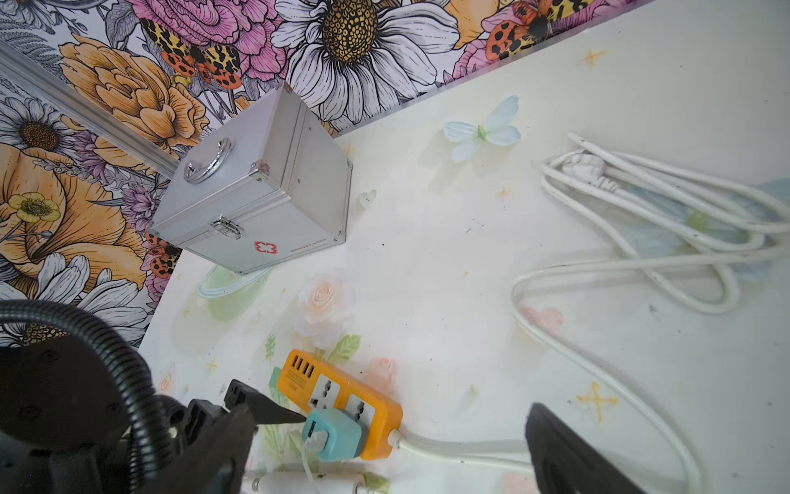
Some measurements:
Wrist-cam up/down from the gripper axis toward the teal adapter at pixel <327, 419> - down
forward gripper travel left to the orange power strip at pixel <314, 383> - 16.0 cm
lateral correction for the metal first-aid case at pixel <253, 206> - left
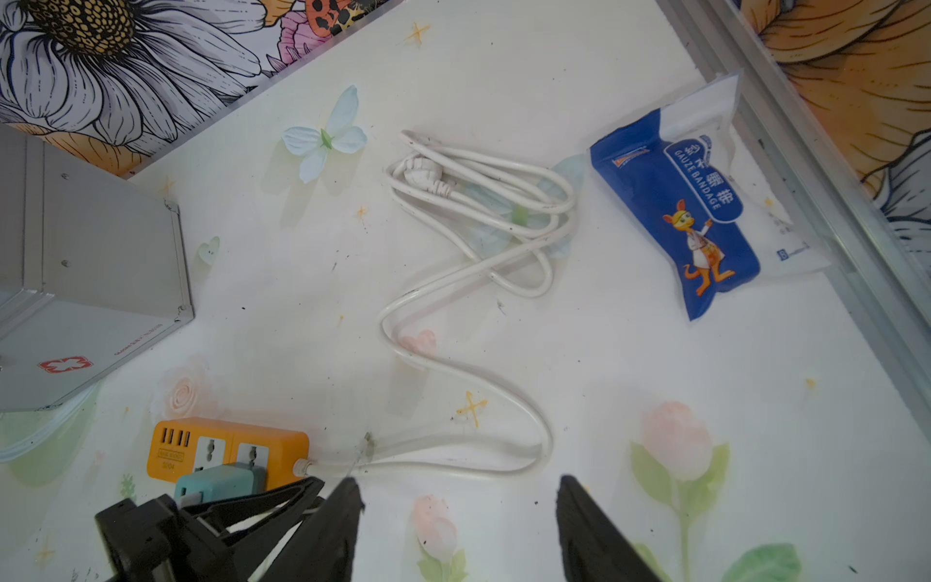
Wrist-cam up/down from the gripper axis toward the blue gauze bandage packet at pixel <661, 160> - up
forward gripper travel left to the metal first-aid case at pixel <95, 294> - 20.5 cm
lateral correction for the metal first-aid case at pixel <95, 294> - left
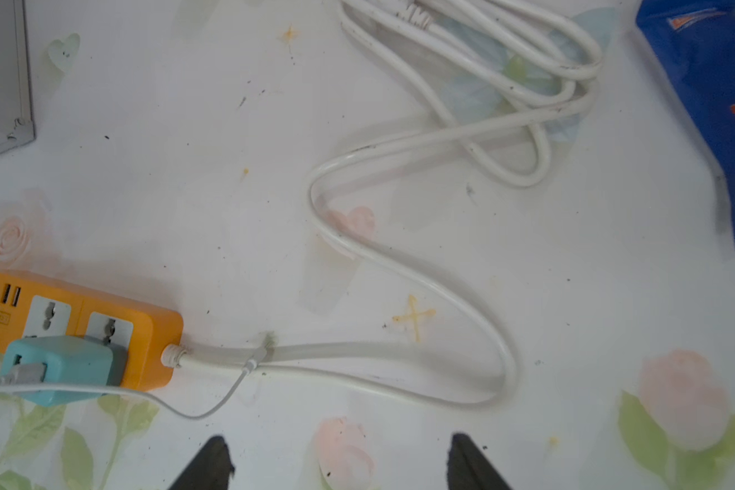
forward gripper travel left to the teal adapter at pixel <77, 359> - 9.5 cm
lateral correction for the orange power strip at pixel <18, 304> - left
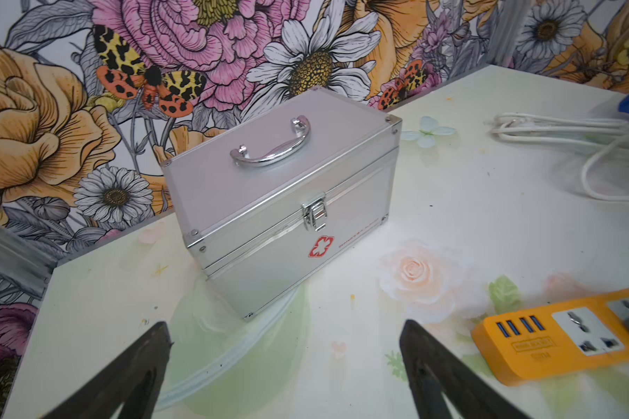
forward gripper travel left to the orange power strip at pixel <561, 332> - 7.9 cm
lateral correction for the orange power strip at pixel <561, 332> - right
